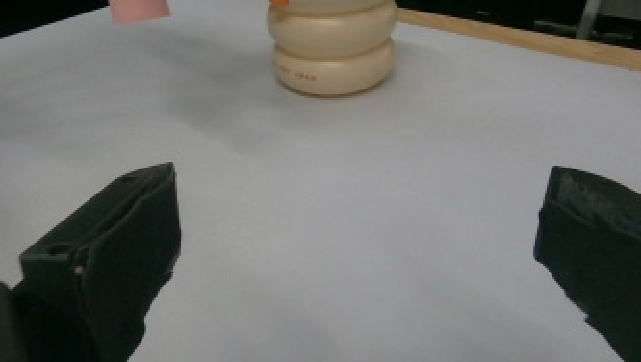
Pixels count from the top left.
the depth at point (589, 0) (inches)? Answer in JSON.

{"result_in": 55.0}

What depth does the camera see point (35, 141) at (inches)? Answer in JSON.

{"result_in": 12.0}

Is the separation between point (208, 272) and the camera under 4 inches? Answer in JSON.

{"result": false}

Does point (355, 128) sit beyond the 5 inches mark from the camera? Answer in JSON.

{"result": true}

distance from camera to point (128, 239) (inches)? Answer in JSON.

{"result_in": 2.7}

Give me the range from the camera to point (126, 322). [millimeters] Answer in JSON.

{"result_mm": 70}

